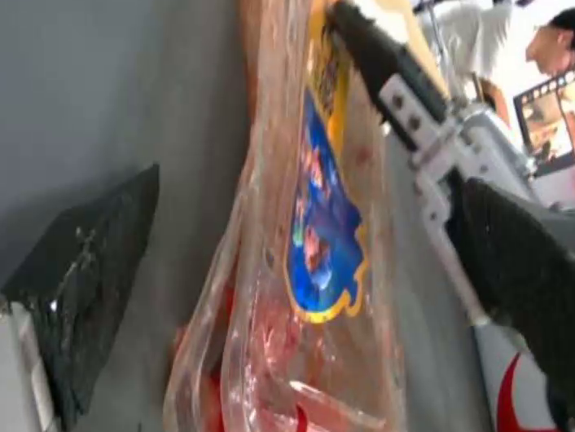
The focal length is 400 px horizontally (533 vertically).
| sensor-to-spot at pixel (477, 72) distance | 1922 millimetres. |
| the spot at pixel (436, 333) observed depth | 328 millimetres. |
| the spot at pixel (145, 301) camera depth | 114 millimetres. |
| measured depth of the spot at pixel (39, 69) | 101 millimetres. |
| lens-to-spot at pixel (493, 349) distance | 417 millimetres. |
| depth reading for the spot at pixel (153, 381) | 111 millimetres. |
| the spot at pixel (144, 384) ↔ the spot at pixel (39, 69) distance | 69 millimetres. |
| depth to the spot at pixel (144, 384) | 109 millimetres. |
